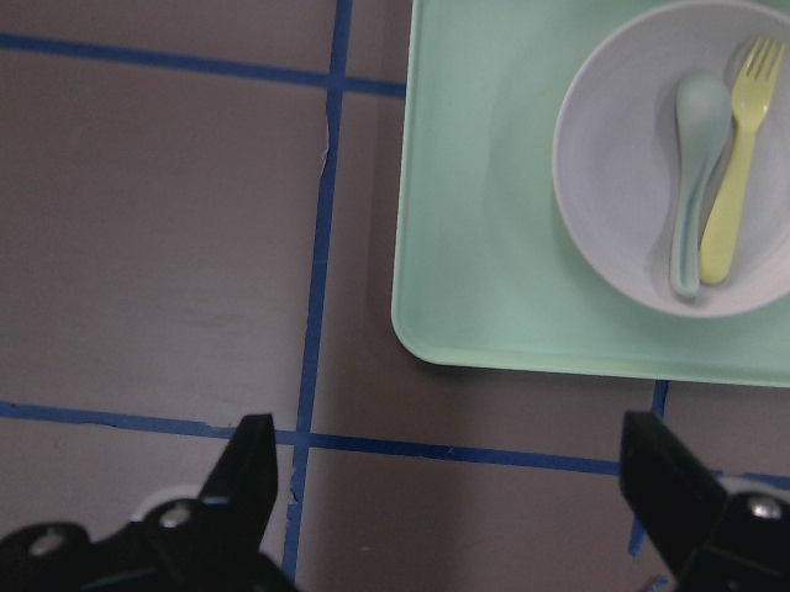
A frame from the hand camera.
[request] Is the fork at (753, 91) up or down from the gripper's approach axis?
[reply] up
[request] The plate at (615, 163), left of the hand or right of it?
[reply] right
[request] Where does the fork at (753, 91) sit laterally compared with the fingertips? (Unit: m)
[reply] right: 0.206 meters
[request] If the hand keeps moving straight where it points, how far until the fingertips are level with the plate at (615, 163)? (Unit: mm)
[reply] approximately 238 millimeters
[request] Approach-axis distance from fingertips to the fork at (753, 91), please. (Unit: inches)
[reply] approximately 9.6 inches
